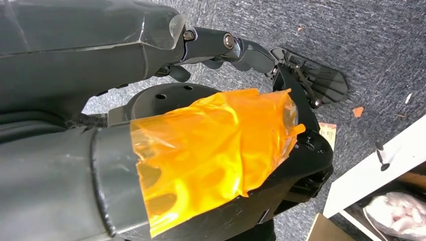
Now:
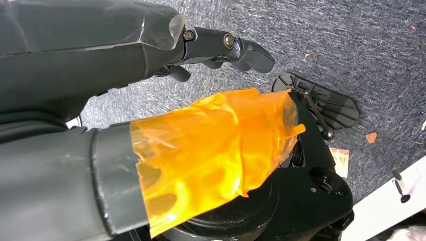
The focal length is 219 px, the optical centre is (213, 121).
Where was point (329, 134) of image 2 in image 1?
[317, 103]
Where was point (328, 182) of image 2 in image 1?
[312, 142]
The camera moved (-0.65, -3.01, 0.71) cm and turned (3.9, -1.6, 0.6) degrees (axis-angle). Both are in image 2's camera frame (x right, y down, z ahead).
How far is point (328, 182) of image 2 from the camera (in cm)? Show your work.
In image 1: (312, 142)
Lens distortion: small
Corrected for the turn = (312, 142) rotated by (-3.9, 1.6, -0.6) degrees = (321, 156)
Parallax in y = 156 - 182 = -26 px
Pixels from centre = 156 - 121 = 35 px
Depth = (focal length * move down - pixels from centre * move ahead) / parallax = (219 * (-3.01) - 35 * 0.71) / (-26) = (-659.19 - 24.85) / (-26) = -684.04 / (-26) = 26.3 cm
